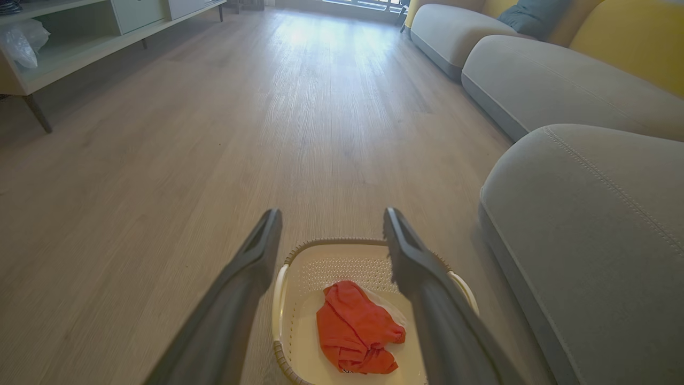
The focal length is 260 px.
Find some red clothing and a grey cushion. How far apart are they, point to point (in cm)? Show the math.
Red clothing: at (357, 326), depth ≈ 45.6 cm
Grey cushion: at (583, 201), depth ≈ 42.2 cm
Gap across the image ≈ 43.6 cm
Depth gap = 45.6 - 42.2 = 3.4 cm
Straight-line distance = sqrt(gap across the image^2 + depth gap^2) = sqrt(43.6^2 + 3.4^2) = 43.7 cm
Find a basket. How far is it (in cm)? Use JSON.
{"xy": [326, 261], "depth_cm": 50.0}
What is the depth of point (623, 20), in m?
1.186
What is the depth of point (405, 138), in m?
1.101
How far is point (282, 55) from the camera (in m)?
1.684
